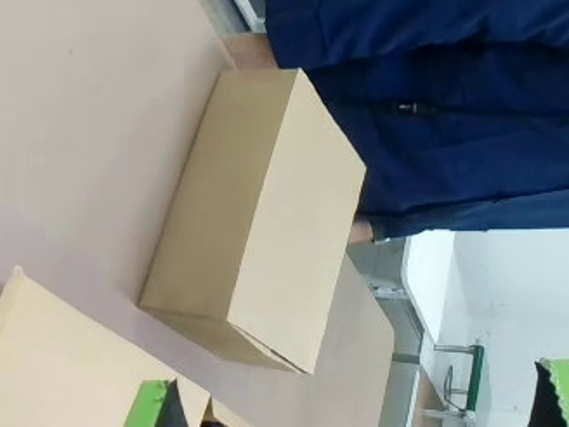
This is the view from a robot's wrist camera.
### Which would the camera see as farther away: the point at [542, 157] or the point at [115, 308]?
the point at [542, 157]

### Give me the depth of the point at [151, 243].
52.4 centimeters

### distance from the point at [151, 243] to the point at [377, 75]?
43.5 centimeters

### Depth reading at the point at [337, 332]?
97.2 centimeters

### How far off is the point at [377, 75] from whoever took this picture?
82.4 centimeters

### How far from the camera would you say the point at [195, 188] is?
53.7 centimeters

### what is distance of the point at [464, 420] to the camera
233.9 centimeters

